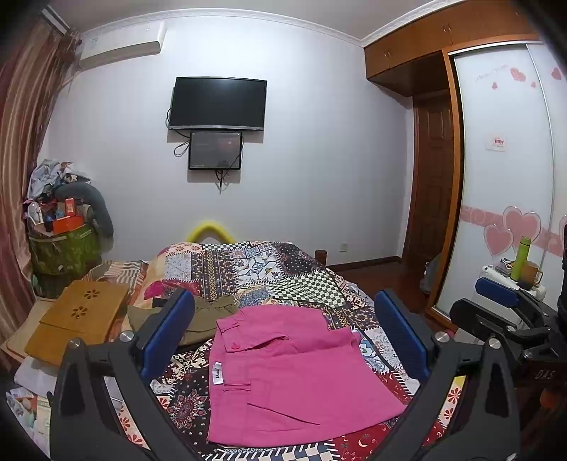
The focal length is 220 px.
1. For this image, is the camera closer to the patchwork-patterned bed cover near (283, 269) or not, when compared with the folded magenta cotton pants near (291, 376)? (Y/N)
N
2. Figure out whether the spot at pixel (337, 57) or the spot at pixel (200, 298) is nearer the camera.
The spot at pixel (200, 298)
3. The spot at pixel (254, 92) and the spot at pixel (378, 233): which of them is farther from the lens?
The spot at pixel (378, 233)
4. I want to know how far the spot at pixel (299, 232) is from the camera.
Approx. 1.93 meters
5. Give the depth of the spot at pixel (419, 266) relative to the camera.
Approx. 2.09 meters
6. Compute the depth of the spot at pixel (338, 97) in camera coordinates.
Approx. 1.73 meters
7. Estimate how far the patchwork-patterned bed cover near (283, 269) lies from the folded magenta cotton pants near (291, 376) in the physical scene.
Approx. 0.56 meters
